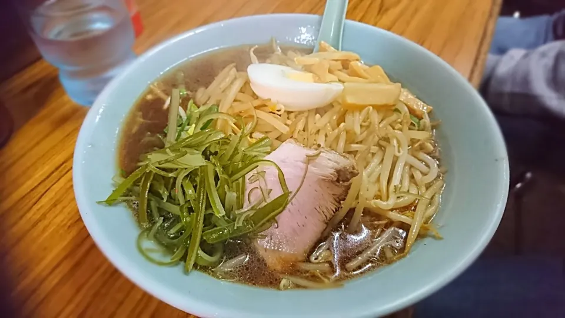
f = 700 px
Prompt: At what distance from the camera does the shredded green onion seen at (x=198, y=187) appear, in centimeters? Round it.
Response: 34 centimeters

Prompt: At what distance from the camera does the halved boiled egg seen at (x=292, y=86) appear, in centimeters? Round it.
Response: 39 centimeters

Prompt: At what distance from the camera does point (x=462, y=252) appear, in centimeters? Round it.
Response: 32 centimeters

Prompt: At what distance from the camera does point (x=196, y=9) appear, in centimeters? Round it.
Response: 51 centimeters

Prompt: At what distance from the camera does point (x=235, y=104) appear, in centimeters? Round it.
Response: 40 centimeters

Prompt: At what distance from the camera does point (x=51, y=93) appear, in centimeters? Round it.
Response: 45 centimeters

